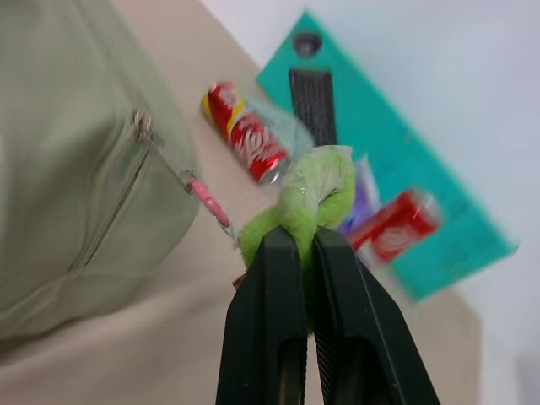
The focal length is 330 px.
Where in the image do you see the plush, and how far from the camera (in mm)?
(314, 193), 96 mm

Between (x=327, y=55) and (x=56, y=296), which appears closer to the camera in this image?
(x=56, y=296)

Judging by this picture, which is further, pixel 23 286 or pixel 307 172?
pixel 23 286

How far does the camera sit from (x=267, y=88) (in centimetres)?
60.1

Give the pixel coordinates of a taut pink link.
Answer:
(207,200)

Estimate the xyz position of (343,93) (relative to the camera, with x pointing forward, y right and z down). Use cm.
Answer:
(52.7, 12.4, -17.3)

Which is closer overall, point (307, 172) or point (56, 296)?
point (307, 172)

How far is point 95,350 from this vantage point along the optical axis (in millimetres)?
205

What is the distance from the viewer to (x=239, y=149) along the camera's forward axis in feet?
1.39

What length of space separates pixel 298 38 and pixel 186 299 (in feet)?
1.57

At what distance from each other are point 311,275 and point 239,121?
362 mm

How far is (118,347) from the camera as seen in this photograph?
0.21 meters

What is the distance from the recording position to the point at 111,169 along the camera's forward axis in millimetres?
131

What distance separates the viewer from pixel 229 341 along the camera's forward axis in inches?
2.45

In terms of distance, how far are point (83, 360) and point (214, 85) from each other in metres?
0.34

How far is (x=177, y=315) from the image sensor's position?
253 mm

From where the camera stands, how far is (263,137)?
414 mm

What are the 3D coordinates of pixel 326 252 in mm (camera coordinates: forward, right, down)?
(76, 14, 11)

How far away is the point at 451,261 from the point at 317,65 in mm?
363
